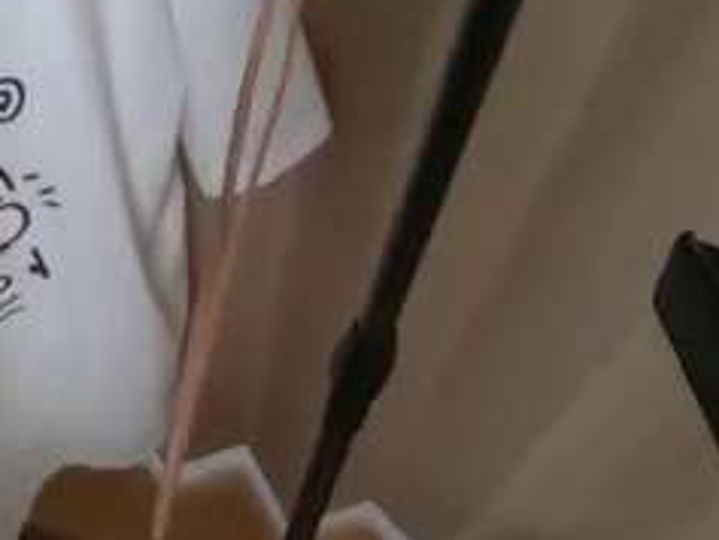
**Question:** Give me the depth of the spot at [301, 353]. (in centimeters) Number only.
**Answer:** 108.6

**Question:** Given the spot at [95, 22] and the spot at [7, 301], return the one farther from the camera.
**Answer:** spot at [7, 301]

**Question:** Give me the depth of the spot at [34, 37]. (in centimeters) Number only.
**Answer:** 57.3

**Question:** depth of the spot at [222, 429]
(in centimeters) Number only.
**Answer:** 128.1

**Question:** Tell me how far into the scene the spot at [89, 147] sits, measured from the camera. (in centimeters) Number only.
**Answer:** 65.7

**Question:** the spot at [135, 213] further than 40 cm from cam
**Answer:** Yes.

